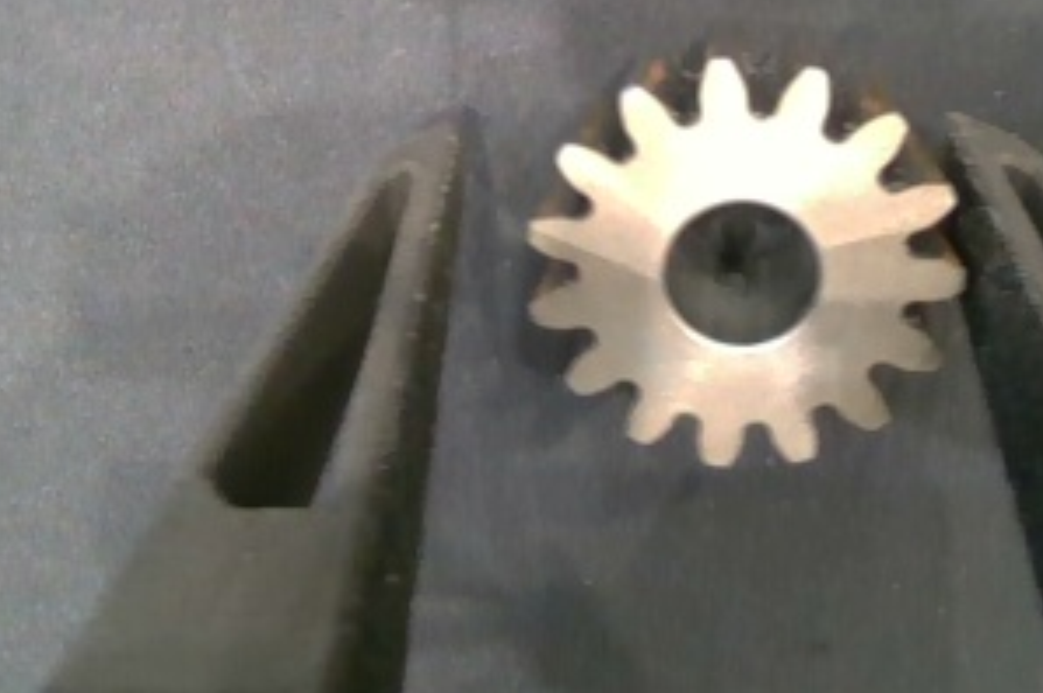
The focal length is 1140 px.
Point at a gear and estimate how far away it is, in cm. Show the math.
Location: (740, 278)
Edge pixels: (737, 67), (753, 424)
Apparent size = √((753 - 737)² + (424 - 67)²) = 357 px
Actual size ≈ 3.6 cm
Distance from the camera = focal length × actual size / apparent size = 1140 × 3.6 / 357 = 11.5 cm
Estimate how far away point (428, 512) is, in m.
0.152
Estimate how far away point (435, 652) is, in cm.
15.9
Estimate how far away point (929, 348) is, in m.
0.112
